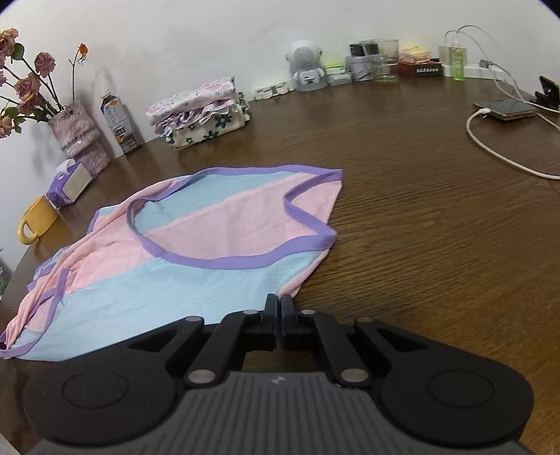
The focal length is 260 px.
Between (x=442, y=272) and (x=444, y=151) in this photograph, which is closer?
(x=442, y=272)

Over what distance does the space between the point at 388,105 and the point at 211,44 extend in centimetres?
47.4

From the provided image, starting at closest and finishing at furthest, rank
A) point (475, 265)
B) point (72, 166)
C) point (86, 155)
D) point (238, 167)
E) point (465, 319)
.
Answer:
point (465, 319) → point (475, 265) → point (238, 167) → point (72, 166) → point (86, 155)

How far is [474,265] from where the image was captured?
14.9 centimetres

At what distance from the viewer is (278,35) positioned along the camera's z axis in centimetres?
52.2

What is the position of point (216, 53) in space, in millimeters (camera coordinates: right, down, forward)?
(-162, -476, 542)

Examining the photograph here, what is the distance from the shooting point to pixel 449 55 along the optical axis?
435 mm

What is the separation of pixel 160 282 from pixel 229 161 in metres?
0.213

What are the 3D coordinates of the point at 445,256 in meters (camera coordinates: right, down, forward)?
(0.121, 0.014, 0.163)

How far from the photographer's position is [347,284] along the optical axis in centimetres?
17.3

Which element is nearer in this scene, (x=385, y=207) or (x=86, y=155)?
(x=385, y=207)

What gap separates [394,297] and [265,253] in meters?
0.105

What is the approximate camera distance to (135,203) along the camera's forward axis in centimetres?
33.5

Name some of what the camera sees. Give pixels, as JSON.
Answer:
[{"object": "white cable", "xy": [494, 153]}]

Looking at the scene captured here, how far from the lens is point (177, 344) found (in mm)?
68

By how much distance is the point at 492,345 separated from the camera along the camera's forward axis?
10.8cm

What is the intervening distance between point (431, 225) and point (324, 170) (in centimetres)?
13.0

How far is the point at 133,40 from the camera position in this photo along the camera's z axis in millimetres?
475
